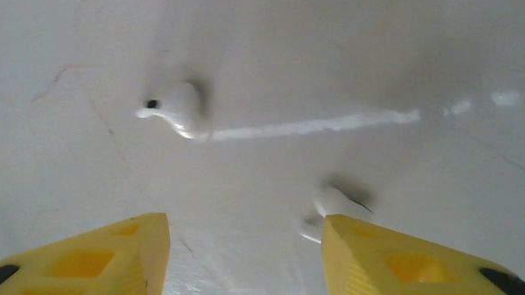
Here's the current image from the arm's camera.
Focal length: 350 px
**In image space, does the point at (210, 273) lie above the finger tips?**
No

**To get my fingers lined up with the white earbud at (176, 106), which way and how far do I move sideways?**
Left: 0.026 metres

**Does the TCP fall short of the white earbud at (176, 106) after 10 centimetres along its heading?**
No

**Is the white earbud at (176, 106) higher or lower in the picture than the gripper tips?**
Higher

